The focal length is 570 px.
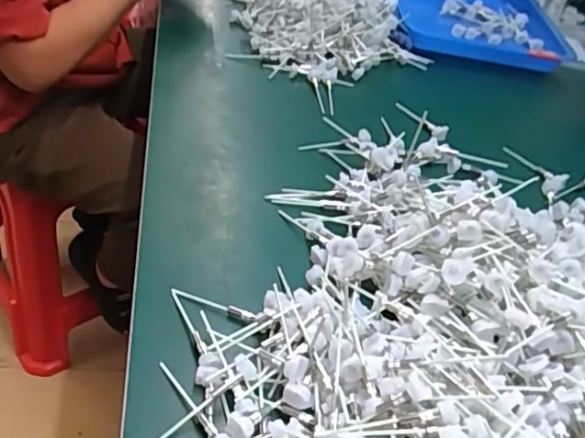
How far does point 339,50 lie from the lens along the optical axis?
0.888 metres

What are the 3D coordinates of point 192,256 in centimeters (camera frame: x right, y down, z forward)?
(-9.2, 3.4, 51.3)

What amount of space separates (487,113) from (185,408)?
0.736 metres

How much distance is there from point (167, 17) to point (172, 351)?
683 mm

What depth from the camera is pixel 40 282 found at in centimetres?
112.3

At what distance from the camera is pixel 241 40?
0.908 meters

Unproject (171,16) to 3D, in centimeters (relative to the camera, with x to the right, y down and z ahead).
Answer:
(-20.0, -32.9, 94.2)

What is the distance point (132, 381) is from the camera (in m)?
0.396

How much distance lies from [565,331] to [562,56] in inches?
26.23

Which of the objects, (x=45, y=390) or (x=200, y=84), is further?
(x=45, y=390)

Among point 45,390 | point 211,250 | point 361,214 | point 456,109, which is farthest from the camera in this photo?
point 45,390

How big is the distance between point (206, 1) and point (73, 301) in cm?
65.1

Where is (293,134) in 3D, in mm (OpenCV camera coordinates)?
(-1, -101, 704)

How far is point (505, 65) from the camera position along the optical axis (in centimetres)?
95.5

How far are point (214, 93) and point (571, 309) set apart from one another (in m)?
0.498

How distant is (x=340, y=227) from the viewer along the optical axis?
56.3 cm

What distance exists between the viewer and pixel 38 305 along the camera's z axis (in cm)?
115.9

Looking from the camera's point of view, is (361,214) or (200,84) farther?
(200,84)

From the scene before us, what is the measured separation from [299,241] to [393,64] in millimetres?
470

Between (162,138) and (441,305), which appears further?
(162,138)

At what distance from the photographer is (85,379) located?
1.205 meters

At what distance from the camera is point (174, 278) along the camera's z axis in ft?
1.596

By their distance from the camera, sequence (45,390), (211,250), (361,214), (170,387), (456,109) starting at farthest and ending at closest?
(45,390)
(456,109)
(361,214)
(211,250)
(170,387)
